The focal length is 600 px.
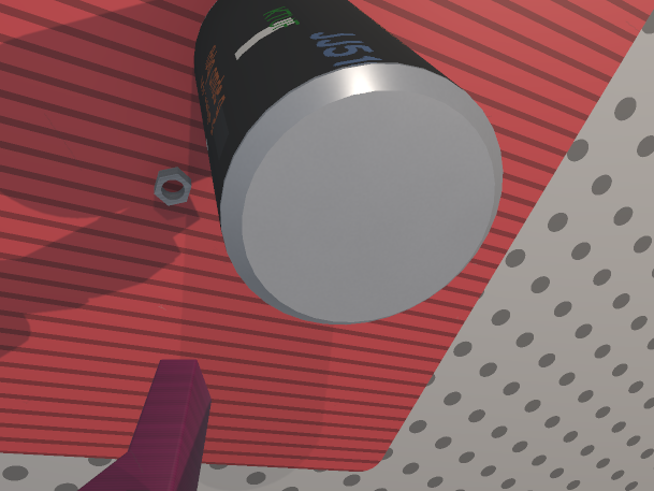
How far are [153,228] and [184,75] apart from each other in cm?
6.7

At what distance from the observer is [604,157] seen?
29.2cm

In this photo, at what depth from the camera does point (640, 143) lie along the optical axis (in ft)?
0.961

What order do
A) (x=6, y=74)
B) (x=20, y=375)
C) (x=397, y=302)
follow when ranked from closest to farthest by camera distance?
(x=397, y=302) < (x=6, y=74) < (x=20, y=375)

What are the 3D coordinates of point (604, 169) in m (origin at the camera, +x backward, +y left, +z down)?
(-0.296, -0.140, -0.038)

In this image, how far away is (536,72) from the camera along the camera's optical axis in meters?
0.259

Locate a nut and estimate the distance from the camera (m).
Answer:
(172,196), 0.248 m

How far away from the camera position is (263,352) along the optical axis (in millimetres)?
308

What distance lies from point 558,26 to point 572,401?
254 mm

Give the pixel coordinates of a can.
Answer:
(338, 158)

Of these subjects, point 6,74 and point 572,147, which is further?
point 572,147

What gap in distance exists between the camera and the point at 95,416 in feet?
1.000

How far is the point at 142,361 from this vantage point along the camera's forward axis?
29.3cm

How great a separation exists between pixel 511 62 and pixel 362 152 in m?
0.160

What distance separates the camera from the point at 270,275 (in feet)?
0.440

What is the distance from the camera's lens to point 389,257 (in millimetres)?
139

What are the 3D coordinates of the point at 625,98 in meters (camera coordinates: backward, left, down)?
(-0.277, -0.141, -0.069)

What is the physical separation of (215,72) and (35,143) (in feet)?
0.327

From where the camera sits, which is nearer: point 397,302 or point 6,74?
point 397,302
